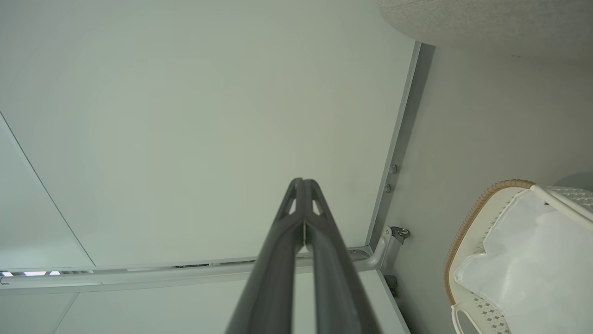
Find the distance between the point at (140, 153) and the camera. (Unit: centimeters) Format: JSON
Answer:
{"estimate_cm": 69}
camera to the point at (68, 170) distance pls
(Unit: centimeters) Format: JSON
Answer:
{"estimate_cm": 68}
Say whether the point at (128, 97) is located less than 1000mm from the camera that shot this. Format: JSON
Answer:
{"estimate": true}
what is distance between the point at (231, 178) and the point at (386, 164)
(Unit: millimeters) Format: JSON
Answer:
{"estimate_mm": 550}
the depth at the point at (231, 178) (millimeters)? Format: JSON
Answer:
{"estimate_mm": 772}
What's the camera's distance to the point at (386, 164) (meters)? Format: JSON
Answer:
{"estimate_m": 0.82}
